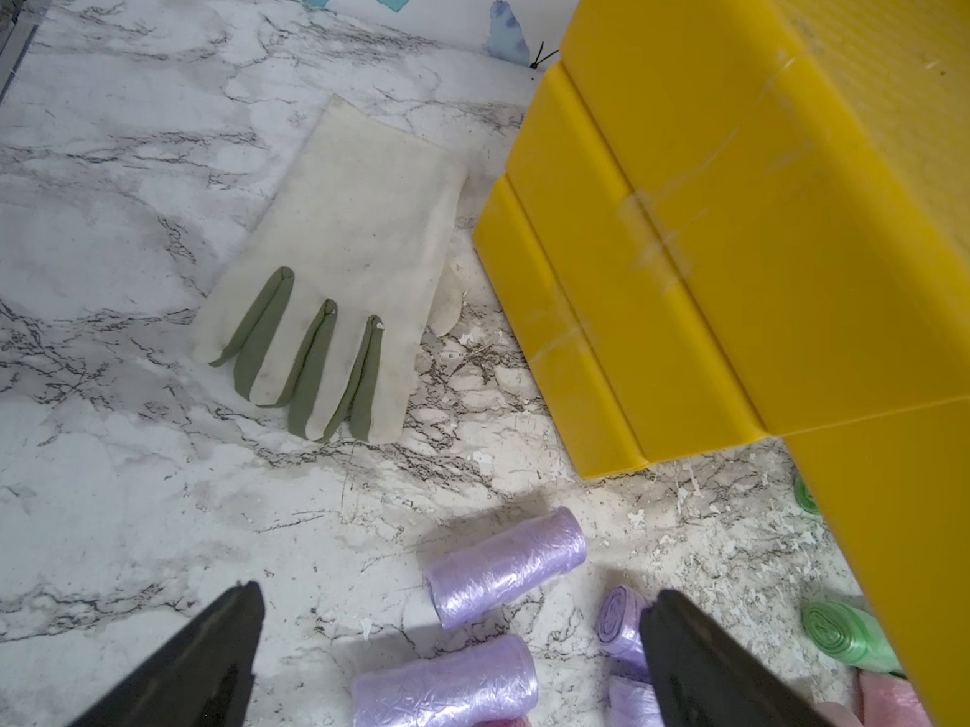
shift to point the jaws at the green roll @ 843,631 ... Right by 27.9 cm; down by 20.1 cm.
distance from fingertips to the yellow drawer @ 569,377 ... 20.4 cm.
